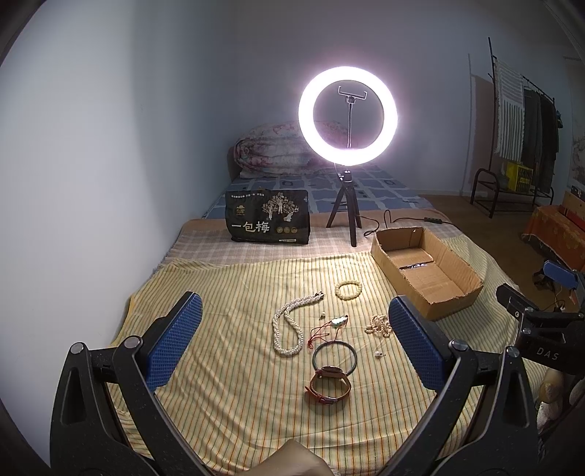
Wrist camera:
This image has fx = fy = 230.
**Question:** What's the distance to the yellow striped cloth at (227, 330) from the camera position?
(a) 66.9 cm
(b) 37.2 cm
**Answer:** (b) 37.2 cm

**Question:** I need the actual distance from the folded quilt at (271, 150) to the brown-strapped watch at (329, 386), not the on-screen one.
(a) 180.5 cm
(b) 122.7 cm
**Answer:** (b) 122.7 cm

**Question:** how far is the black printed bag at (269, 216) from the spot at pixel (313, 49) in real life
(a) 149.4 cm
(b) 287.4 cm
**Answer:** (a) 149.4 cm

**Question:** Where along the depth axis is the spot at pixel (283, 201), counting from the camera?
(a) 35.8 cm
(b) 169.6 cm
(c) 60.1 cm
(d) 101.0 cm
**Answer:** (c) 60.1 cm

**Question:** What's the z-distance of the spot at pixel (282, 146) from the camera?
(a) 125.9 cm
(b) 21.1 cm
(c) 38.2 cm
(d) 69.4 cm
**Answer:** (a) 125.9 cm

**Question:** Compute the depth of the folded quilt at (271, 150) in camera coordinates.
(a) 126.2 cm
(b) 181.6 cm
(c) 261.2 cm
**Answer:** (a) 126.2 cm

**Question:** What's the z-distance of the brown-strapped watch at (329, 386) from the camera?
(a) 7.5 cm
(b) 3.9 cm
(c) 27.3 cm
(d) 14.3 cm
**Answer:** (c) 27.3 cm

**Question:** is the black printed bag at (269, 216) nearer to camera compared to the spot at pixel (289, 353)
(a) Yes
(b) No
**Answer:** (b) No

